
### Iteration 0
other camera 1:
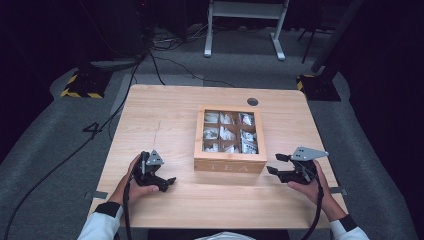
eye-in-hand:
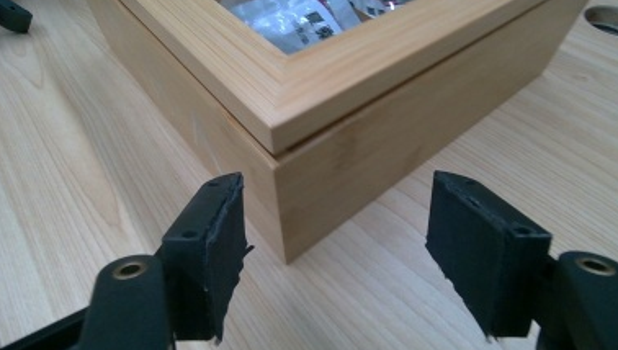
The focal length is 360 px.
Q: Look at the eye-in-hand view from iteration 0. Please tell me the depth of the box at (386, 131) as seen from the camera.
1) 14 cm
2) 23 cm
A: 1
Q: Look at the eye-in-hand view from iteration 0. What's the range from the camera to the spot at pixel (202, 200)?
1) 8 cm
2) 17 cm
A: 1

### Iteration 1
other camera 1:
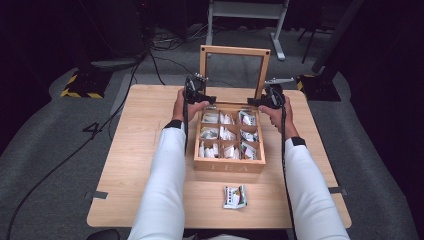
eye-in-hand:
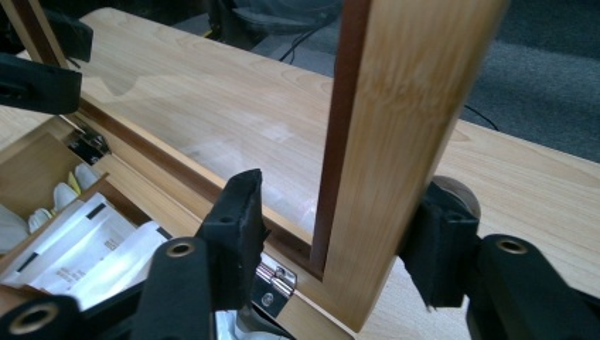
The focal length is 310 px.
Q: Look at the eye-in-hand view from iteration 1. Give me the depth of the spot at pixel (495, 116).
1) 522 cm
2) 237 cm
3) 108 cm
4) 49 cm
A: 3
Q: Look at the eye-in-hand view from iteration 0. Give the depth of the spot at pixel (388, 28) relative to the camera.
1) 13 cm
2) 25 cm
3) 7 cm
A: 1
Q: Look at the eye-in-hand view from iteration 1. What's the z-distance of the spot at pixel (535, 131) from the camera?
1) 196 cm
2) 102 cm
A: 2
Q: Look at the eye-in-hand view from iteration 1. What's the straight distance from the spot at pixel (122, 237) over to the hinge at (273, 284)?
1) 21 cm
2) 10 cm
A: 2
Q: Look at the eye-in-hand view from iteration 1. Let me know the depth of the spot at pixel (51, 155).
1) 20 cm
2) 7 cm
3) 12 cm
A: 1
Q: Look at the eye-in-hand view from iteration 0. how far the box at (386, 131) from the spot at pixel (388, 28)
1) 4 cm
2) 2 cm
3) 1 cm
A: 1
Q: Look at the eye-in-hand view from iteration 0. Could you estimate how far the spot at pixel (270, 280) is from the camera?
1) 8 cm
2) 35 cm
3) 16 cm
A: 3
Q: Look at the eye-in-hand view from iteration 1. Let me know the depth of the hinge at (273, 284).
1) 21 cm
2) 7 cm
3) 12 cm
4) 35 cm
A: 3
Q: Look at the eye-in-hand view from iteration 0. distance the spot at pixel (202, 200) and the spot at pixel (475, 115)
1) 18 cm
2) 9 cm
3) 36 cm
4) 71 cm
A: 1
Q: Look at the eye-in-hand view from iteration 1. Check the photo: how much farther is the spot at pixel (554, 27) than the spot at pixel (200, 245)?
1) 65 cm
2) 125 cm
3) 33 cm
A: 2
